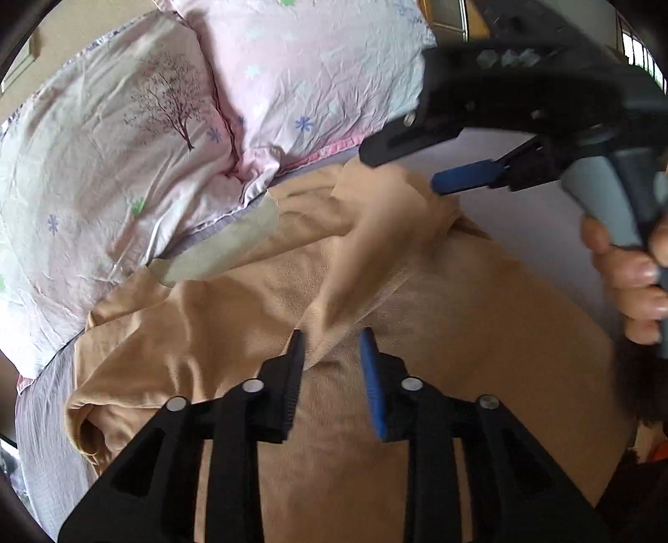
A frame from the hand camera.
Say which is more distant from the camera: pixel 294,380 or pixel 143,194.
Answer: pixel 143,194
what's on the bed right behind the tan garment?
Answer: two patterned pillows
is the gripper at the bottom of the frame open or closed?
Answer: It's open, with a gap between the two fingertips.
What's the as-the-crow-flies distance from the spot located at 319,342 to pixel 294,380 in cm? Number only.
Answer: 4.9
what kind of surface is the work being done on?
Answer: a bed with a greyish sheet
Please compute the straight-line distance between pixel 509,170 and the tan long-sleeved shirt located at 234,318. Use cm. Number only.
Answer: 22.5
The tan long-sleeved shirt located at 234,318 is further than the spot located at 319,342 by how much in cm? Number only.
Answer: 4.6
